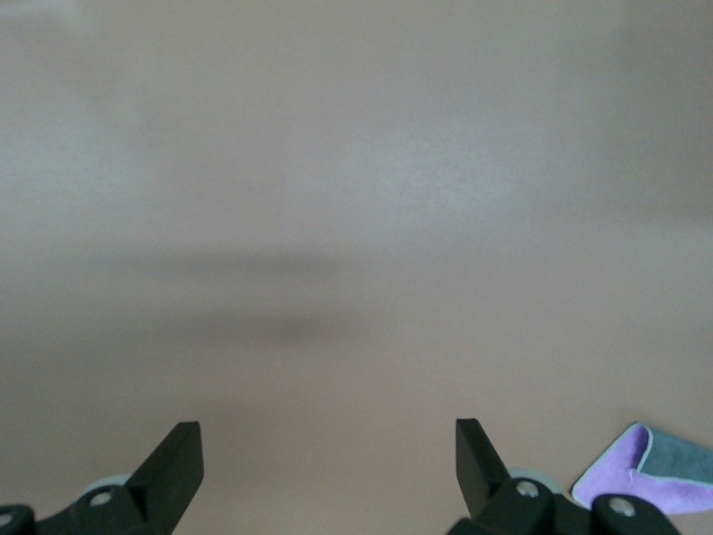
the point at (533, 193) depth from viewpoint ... 0.58 m
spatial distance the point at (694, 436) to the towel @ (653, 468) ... 0.08 m
